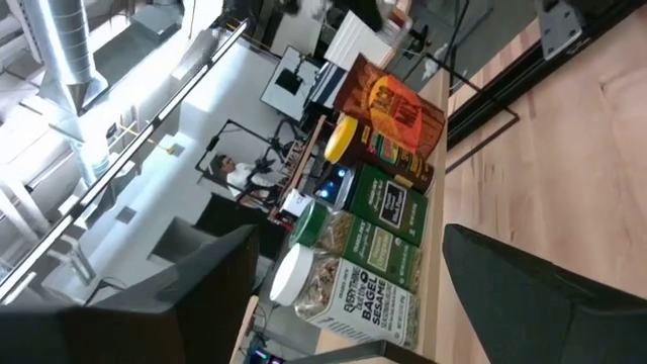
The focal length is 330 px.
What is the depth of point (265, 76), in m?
4.963
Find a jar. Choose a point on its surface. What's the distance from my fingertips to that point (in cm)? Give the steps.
Where the fingertips would meet: pixel (356, 242), depth ~ 11.0 cm
Jar: pixel (345, 299), depth ~ 22.6 cm
Ahead = object depth - fingertip depth = 22.6 - 11.0 = 11.6 cm
Right of the fingertips ~ 0.3 cm
Down from the fingertips ~ 6.0 cm
Distance = sqrt(ahead**2 + right**2 + down**2) = sqrt(11.6**2 + 0.3**2 + 6.0**2) = 13.1 cm
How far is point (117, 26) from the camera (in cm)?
330.9
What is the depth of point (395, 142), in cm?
34.7
